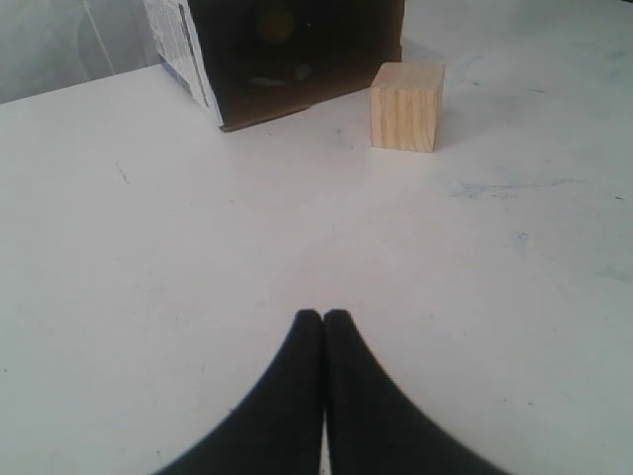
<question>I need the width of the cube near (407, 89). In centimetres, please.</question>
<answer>It's about 6.0 centimetres across.</answer>
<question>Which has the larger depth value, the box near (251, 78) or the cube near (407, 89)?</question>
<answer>The box sits farther back.</answer>
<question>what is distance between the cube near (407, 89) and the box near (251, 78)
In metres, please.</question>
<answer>My estimate is 0.243 metres.</answer>
